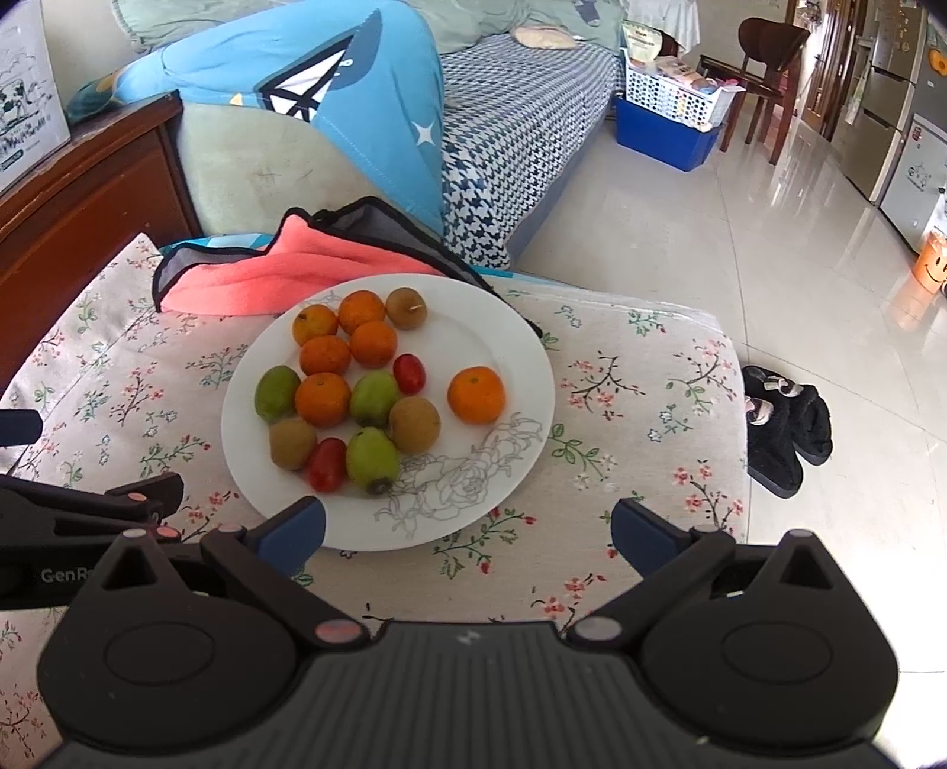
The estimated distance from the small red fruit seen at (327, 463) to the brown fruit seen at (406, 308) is twelve centimetres.
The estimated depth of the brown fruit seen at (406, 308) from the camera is twenty-eight centimetres.
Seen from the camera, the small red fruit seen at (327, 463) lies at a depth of twenty-two centimetres.
